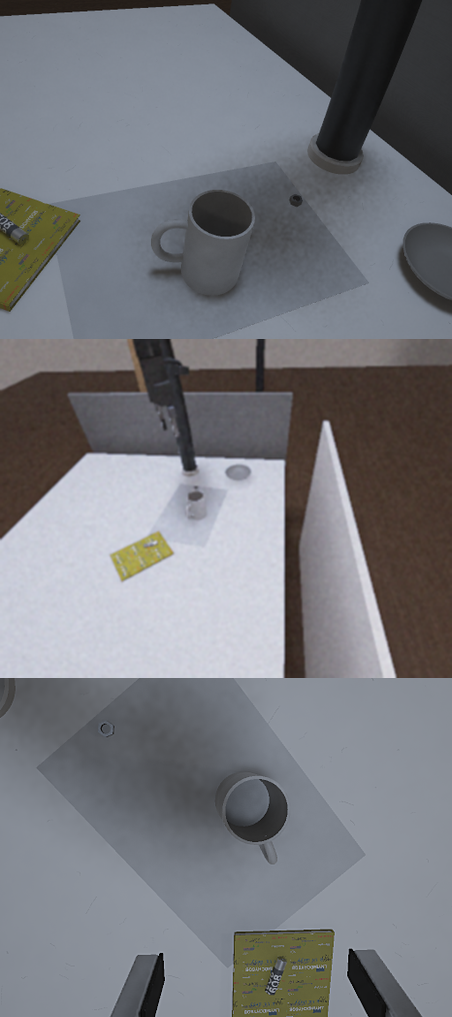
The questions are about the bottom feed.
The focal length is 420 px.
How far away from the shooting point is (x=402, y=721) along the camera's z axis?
1.688 ft

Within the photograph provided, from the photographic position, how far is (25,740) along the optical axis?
478 millimetres

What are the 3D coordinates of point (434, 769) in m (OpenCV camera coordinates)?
(0.268, -0.100, 0.532)

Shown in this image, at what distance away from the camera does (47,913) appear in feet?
1.715

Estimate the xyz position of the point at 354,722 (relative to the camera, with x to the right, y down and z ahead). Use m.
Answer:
(0.157, -0.152, 0.509)

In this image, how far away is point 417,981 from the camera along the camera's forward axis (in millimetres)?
599

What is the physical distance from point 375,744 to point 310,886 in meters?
0.197

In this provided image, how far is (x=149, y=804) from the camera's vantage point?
50.6 centimetres

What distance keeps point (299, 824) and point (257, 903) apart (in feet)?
0.380

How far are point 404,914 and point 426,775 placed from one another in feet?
0.624

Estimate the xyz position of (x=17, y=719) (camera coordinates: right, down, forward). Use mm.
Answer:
(-230, -141, 472)

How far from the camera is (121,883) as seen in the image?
0.524 meters

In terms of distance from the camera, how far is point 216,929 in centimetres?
54.9

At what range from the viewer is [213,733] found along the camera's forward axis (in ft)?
1.624

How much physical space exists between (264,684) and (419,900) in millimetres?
354

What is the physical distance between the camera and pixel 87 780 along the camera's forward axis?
19.40 inches
